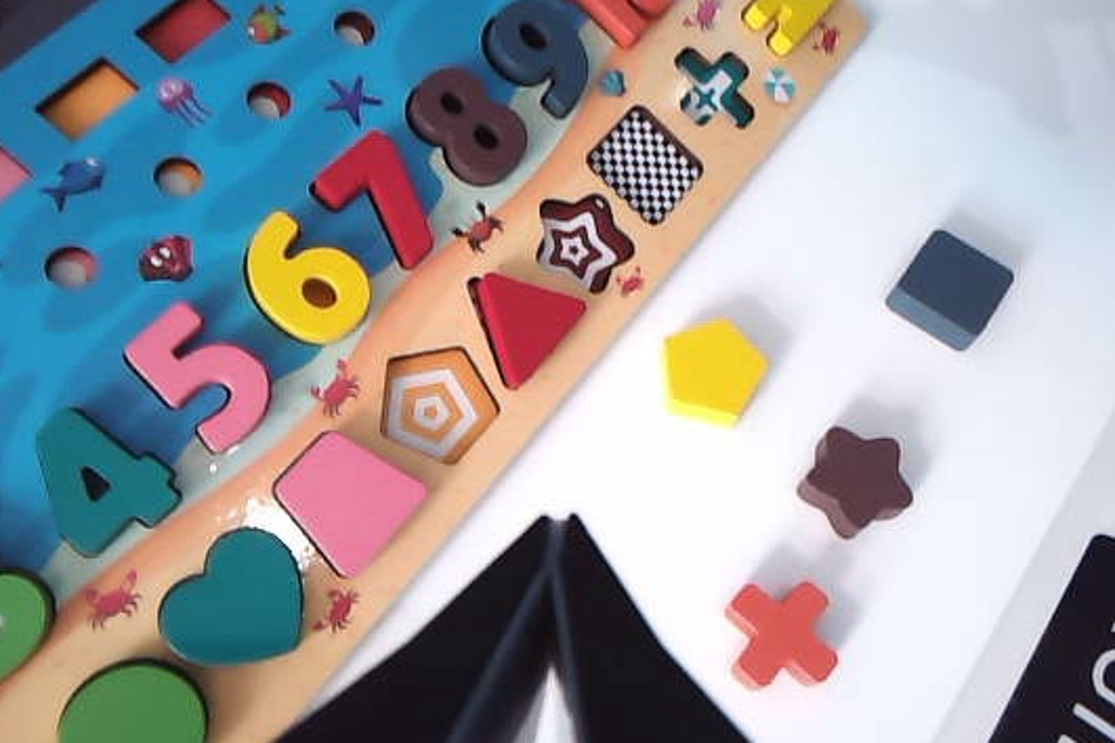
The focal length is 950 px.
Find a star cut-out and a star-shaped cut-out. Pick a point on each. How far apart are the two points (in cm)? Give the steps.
Star cut-out: at (582, 242), depth ~ 32.2 cm
Star-shaped cut-out: at (853, 483), depth ~ 30.6 cm
Gap in the image plane ~ 11.9 cm
Depth gap = 32.2 - 30.6 = 1.6 cm
Total distance = sqrt(gap in the image plane**2 + depth gap**2) = sqrt(11.9**2 + 1.6**2) = 12.0 cm
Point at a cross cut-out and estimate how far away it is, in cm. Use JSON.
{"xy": [780, 628], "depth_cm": 28.6}
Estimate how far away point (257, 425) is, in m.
0.270
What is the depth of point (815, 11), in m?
0.377
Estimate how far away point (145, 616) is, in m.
0.252
